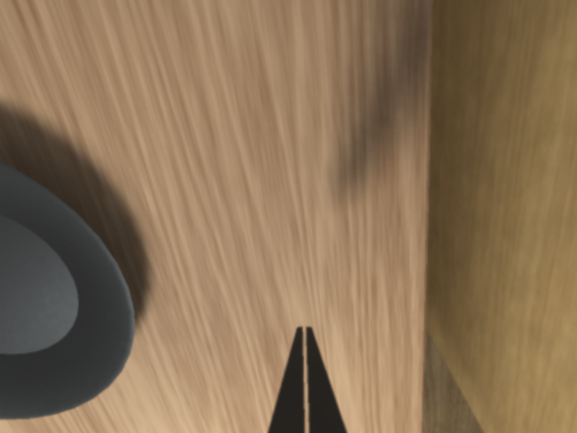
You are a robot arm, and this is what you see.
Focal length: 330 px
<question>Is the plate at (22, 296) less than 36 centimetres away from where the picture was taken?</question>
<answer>Yes.</answer>
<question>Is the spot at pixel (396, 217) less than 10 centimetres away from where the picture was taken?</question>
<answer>No.</answer>
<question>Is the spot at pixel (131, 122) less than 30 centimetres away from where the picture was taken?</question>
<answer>Yes.</answer>
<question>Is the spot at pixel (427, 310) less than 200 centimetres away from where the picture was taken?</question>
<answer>Yes.</answer>
